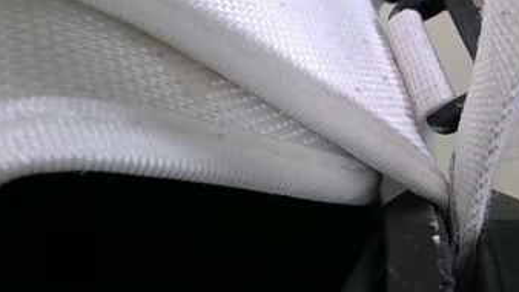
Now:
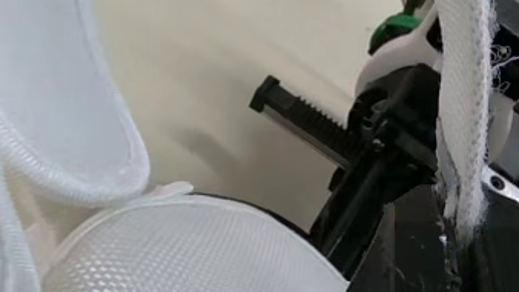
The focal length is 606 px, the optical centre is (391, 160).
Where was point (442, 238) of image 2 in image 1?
on the gripper
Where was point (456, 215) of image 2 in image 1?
on the gripper
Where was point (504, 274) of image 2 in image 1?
on the gripper
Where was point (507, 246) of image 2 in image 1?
on the gripper
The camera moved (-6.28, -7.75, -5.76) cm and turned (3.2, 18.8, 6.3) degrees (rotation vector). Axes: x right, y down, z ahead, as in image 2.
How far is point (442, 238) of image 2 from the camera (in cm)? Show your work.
Same point in image 1: it moves with the camera, so can't triangulate
Depth by eye ≈ 7.3 cm
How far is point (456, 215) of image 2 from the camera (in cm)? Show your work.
Same point in image 1: it moves with the camera, so can't triangulate
Depth by eye ≈ 7.9 cm
